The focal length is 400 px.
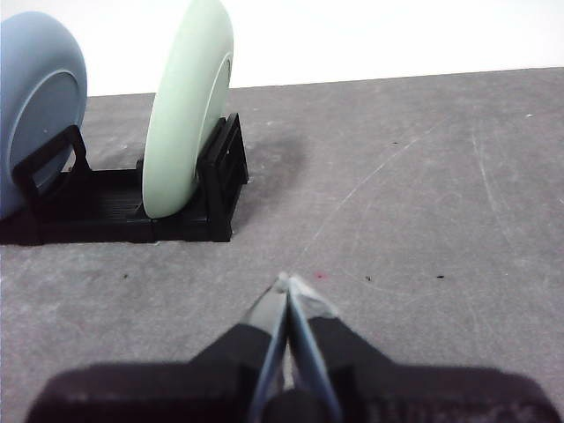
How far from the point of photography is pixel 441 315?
26.6 cm

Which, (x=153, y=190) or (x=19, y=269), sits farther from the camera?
(x=19, y=269)

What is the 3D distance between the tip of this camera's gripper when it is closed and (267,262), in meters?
0.20

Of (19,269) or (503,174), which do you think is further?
(503,174)

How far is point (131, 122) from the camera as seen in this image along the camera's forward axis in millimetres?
631

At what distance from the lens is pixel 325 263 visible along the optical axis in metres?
0.32

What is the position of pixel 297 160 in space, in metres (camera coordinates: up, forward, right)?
(0.060, 0.477, 0.010)

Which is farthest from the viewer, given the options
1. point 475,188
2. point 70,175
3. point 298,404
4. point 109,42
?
point 109,42

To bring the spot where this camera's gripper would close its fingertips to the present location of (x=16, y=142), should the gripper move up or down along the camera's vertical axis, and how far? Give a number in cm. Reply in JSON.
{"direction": "up", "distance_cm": 8.2}

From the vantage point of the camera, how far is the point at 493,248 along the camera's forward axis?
31.6 centimetres

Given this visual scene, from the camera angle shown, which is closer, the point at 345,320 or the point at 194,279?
the point at 345,320

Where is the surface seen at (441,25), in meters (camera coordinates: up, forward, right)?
(0.313, 0.673, 0.256)

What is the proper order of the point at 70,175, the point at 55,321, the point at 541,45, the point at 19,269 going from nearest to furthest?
the point at 55,321 → the point at 19,269 → the point at 70,175 → the point at 541,45

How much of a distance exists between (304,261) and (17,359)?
0.21m

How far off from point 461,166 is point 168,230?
1.022 feet

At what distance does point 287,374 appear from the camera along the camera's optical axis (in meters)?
0.24

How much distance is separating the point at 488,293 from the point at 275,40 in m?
0.58

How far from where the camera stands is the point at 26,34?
30.5cm

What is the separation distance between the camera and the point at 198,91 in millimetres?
275

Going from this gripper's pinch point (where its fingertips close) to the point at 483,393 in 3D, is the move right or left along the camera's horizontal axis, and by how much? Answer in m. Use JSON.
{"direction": "right", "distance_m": 0.026}

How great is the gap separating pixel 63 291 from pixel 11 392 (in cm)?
8.9

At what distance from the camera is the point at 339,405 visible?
2.60 inches

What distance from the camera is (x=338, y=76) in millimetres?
732

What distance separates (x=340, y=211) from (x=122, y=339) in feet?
0.70

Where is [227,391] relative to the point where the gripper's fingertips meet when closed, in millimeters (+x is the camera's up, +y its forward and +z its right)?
(2, -81, -8)

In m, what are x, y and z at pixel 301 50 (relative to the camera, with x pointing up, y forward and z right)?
(0.286, 0.713, 0.023)

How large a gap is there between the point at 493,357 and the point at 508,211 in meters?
0.16
